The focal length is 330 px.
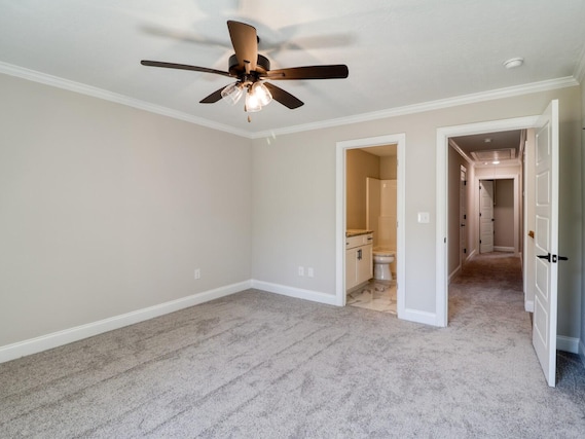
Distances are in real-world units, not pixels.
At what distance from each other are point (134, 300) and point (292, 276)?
2.04 m

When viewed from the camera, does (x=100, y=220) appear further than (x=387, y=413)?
Yes

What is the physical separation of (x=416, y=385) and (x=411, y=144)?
7.96 ft

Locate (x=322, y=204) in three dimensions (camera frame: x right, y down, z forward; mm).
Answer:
(398, -206, 4327)

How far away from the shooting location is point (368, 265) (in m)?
5.18

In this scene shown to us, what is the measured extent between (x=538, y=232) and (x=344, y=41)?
219 cm

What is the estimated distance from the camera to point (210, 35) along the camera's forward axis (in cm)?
212

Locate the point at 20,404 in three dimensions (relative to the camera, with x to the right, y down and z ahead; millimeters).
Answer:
(-1741, 1182, 2081)

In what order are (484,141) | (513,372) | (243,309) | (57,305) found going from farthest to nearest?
(484,141) > (243,309) > (57,305) > (513,372)

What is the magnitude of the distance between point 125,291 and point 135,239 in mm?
560

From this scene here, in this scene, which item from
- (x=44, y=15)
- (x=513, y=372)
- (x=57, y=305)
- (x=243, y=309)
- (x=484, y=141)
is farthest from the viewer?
(x=484, y=141)

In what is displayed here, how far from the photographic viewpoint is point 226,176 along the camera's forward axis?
4.57 m

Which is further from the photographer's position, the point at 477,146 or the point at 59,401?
the point at 477,146

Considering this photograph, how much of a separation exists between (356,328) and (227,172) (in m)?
2.68

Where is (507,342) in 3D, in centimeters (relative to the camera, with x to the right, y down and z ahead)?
(197, 113, 298)

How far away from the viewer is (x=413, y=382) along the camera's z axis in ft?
7.60

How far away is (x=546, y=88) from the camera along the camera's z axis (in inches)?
113

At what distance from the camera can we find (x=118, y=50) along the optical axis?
2.36 meters

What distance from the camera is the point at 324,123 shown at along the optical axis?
4.20m

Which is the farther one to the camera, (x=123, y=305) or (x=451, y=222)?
(x=451, y=222)

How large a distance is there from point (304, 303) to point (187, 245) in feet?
5.49

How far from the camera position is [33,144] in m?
2.79

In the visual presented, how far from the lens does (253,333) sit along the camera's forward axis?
3.22m
